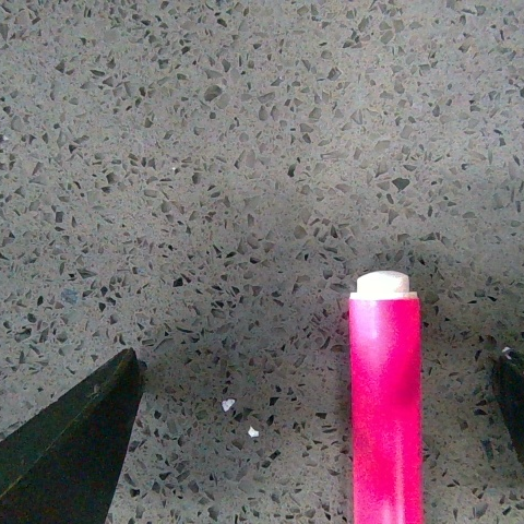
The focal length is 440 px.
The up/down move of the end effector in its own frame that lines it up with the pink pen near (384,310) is 0.6 inches up.
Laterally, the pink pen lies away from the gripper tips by 0.6 inches to the right.
